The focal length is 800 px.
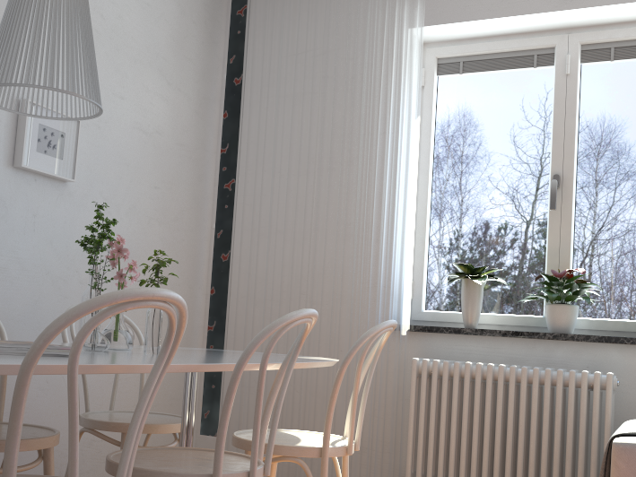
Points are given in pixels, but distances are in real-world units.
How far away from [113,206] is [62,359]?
2208 mm

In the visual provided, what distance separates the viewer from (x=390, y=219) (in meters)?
3.95

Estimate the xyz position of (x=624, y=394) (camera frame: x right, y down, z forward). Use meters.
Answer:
(1.33, 0.68, 3.47)

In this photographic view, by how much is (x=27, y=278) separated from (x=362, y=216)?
165 cm

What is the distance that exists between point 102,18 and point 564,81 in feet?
7.31

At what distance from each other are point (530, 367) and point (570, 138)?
1168 mm

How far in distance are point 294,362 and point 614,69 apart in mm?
2633

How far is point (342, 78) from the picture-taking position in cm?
417

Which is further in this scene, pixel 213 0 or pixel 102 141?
pixel 213 0

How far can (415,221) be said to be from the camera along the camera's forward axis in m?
4.21

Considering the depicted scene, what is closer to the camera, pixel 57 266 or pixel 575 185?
pixel 57 266

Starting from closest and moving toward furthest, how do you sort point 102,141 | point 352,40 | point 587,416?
1. point 587,416
2. point 102,141
3. point 352,40

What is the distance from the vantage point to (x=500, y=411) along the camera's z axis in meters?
3.46

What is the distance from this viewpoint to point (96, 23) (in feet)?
11.8

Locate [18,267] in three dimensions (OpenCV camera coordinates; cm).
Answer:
(-120, 12, 315)

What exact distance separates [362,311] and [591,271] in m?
1.11

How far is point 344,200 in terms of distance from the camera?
4079mm

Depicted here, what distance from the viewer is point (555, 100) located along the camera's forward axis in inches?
157

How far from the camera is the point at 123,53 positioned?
12.3ft

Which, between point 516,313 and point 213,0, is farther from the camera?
point 213,0

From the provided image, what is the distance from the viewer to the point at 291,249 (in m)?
4.16

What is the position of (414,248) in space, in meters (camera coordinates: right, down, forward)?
(0.51, 0.06, 4.19)

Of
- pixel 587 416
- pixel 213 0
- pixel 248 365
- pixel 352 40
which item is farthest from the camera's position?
pixel 213 0
